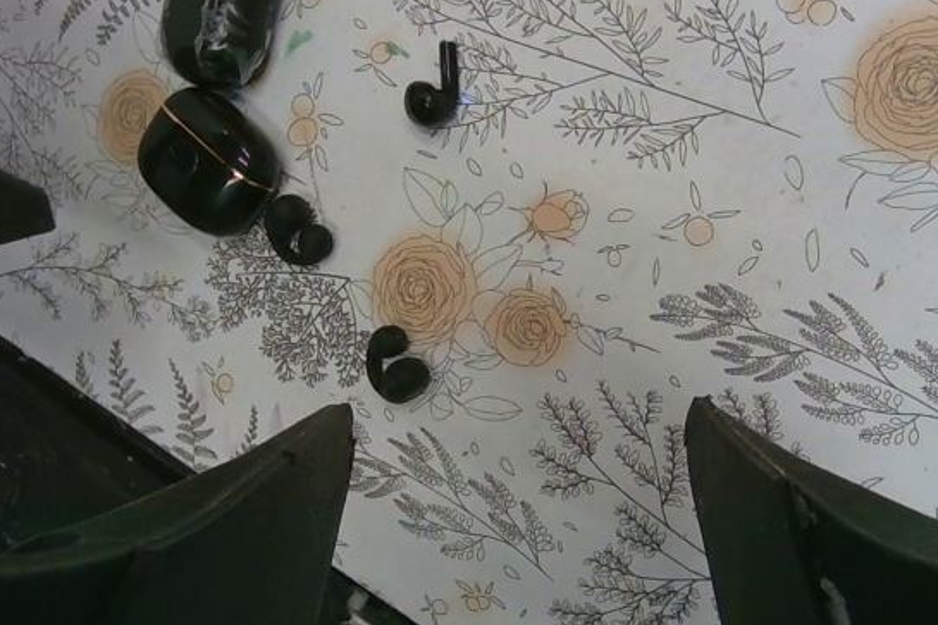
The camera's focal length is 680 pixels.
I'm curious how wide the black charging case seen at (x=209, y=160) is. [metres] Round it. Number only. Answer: 0.05
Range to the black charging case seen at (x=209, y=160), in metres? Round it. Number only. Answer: 0.24
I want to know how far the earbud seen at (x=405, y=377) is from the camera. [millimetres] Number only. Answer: 232
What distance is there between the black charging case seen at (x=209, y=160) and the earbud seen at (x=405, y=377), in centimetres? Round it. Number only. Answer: 11
